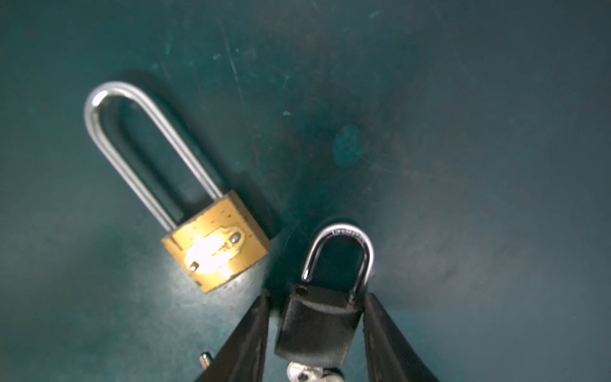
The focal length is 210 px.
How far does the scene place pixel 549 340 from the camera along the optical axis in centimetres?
11.2

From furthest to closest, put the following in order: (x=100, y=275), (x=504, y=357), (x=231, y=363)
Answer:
(x=504, y=357) → (x=100, y=275) → (x=231, y=363)

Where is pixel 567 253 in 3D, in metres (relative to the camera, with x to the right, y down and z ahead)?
(0.118, 0.031, 0.101)

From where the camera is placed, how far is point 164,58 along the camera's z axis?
0.07 meters

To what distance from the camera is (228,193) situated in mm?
79

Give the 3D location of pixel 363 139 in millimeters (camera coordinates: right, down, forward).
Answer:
(18, -16, 84)

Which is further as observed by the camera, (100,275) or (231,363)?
(100,275)

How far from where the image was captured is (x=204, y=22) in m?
0.07

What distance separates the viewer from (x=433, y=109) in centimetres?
8.3

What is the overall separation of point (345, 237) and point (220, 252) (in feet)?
0.16

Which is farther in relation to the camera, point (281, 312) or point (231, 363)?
point (281, 312)

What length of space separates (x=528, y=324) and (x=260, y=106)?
16.2cm

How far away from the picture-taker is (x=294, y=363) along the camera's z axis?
100 mm

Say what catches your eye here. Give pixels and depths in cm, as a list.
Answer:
- brass padlock [215,244]: 7.8 cm
- black padlock [314,325]: 8.8 cm

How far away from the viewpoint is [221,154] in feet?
0.27

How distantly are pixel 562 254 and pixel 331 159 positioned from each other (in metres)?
0.12

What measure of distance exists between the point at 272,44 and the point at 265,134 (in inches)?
1.14

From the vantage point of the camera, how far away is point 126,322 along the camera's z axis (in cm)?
9.5
